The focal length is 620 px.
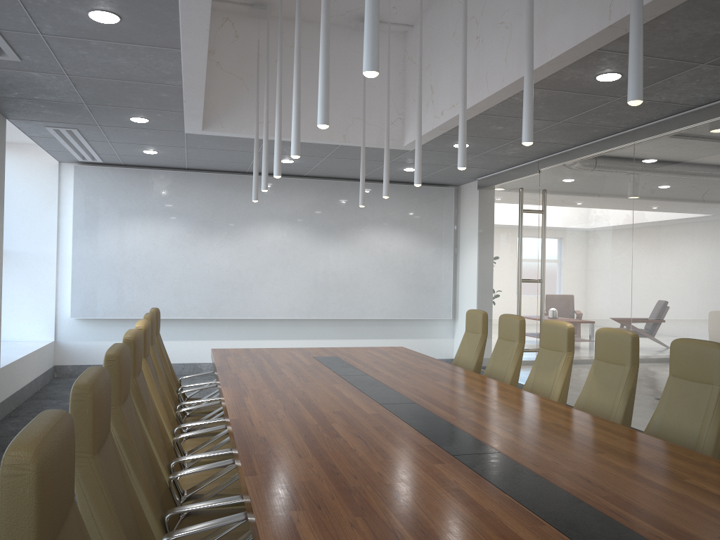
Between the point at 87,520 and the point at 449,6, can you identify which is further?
the point at 449,6

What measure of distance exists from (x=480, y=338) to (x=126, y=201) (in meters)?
6.43

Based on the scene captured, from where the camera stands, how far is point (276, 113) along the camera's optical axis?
18.2ft

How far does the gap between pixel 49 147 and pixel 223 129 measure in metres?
3.02

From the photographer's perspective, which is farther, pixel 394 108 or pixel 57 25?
pixel 394 108

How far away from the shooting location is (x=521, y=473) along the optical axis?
281 cm

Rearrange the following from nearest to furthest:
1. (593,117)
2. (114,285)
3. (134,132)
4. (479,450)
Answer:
1. (479,450)
2. (593,117)
3. (134,132)
4. (114,285)

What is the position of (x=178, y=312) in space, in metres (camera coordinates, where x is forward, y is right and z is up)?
(10.43, -3.03, -0.71)

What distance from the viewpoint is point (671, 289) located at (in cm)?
652

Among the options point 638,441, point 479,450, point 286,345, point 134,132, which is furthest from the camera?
point 286,345

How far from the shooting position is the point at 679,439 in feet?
12.8

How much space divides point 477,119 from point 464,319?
5358 millimetres

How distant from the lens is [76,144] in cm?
862

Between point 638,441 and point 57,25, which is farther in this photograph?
point 57,25

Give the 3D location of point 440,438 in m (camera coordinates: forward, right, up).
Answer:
(3.38, 0.44, -0.91)

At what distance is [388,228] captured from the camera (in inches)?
448

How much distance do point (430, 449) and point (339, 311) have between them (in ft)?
26.3

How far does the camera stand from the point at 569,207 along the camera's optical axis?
8339mm

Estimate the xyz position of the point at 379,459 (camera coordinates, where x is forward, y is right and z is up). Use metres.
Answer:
(2.97, 0.09, -0.90)

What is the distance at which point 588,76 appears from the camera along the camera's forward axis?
17.4 ft

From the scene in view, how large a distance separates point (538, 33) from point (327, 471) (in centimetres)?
398

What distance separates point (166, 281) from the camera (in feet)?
34.0

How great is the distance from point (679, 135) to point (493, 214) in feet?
13.5
